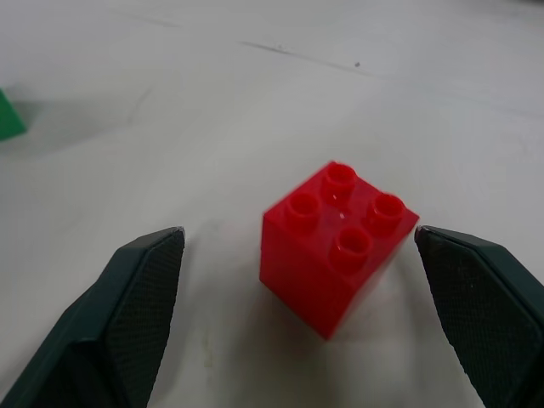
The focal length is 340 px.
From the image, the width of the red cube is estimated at 2.9 cm.
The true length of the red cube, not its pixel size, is 4.3 cm.
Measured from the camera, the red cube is 8.4 cm away.
